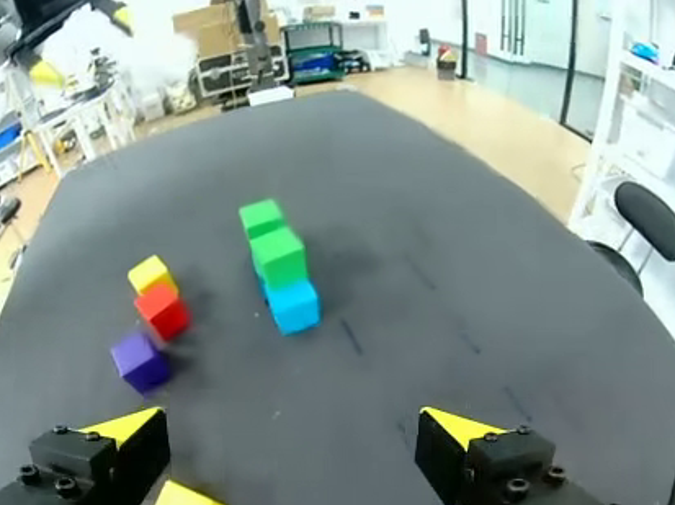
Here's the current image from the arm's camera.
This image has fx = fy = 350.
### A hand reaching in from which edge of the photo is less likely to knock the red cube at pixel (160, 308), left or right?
right

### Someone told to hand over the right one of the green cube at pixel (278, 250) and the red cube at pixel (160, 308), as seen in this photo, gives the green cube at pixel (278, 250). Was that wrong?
no

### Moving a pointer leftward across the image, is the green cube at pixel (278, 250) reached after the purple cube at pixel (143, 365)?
no

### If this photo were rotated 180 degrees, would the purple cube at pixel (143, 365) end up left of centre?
no

